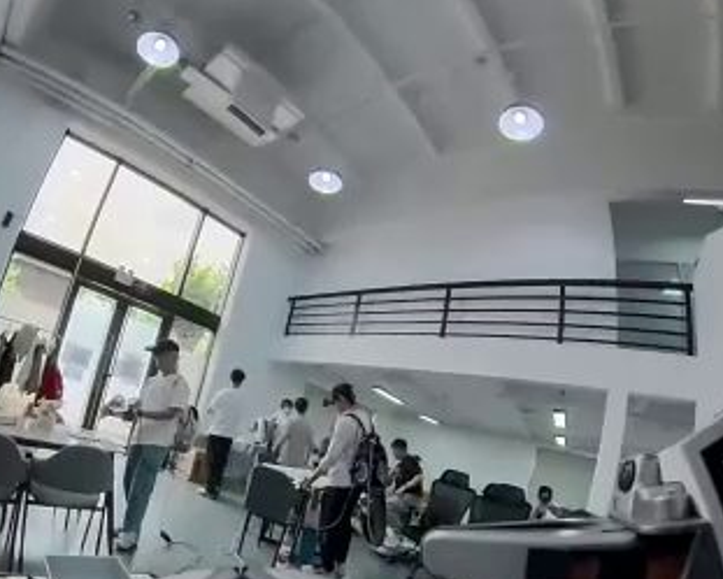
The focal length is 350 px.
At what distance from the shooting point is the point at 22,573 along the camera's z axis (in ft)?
2.549

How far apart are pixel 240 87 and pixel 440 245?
3.510 meters

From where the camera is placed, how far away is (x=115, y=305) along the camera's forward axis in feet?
13.979

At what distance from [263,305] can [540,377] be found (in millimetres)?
4448

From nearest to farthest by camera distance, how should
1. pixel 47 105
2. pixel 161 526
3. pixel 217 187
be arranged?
pixel 161 526, pixel 47 105, pixel 217 187

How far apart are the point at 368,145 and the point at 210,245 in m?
3.150

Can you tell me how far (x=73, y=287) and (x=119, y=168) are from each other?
205.3 cm

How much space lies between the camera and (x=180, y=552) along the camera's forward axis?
1816mm

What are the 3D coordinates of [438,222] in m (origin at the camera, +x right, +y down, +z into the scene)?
(1.204, -1.062, 5.936)

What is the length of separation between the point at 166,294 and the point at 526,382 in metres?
5.185

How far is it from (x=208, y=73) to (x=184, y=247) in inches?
104.84

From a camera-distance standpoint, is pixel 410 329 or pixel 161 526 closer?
pixel 161 526

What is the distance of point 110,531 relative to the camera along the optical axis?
1362 millimetres

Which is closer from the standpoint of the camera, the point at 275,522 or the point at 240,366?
the point at 275,522

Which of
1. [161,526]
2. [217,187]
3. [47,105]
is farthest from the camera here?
[217,187]

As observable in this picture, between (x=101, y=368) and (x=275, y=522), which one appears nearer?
(x=275, y=522)

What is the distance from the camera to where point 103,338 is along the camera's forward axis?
4025mm

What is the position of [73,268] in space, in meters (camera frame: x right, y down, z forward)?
(-3.775, -0.532, 3.802)

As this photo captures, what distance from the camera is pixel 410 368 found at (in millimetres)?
4969

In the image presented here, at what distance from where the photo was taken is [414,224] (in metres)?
6.143

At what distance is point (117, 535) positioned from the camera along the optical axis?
63.26 inches

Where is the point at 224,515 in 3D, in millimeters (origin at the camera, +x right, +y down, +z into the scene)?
(-1336, 2356, 2977)

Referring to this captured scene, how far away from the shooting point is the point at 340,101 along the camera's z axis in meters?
5.417
